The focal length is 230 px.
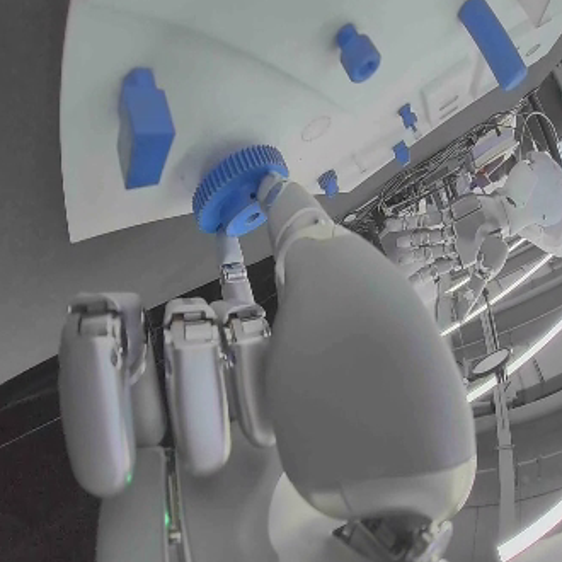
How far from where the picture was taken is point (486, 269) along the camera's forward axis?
0.24 metres

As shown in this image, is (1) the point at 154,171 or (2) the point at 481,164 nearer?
(1) the point at 154,171

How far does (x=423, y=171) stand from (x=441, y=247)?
0.36m

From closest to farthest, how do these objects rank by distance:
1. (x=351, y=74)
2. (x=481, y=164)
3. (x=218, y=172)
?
(x=351, y=74)
(x=218, y=172)
(x=481, y=164)

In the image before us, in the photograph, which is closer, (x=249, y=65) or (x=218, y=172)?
(x=249, y=65)

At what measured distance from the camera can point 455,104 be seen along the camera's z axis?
0.603 ft

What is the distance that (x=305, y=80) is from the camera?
8.0cm

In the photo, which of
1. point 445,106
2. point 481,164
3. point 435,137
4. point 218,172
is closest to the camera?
point 218,172

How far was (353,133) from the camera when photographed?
180mm

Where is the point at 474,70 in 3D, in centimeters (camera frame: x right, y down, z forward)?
(18.4, -16.3, 13.5)

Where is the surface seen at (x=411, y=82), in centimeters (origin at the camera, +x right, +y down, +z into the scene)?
(9.9, -12.3, 13.4)

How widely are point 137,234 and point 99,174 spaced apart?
8.3 cm

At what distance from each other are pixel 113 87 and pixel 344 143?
0.610ft

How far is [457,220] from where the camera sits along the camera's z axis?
11.15 inches

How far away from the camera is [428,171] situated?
547 mm

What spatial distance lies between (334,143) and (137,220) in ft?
0.53

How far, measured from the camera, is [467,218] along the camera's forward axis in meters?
0.27

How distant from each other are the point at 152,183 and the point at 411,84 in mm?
186

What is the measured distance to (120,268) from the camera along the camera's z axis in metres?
0.18

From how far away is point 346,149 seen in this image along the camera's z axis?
0.20m

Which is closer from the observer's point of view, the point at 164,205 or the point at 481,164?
the point at 164,205

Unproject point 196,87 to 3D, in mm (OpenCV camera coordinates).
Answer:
(-33, -59, 74)

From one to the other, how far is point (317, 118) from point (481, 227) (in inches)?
11.98
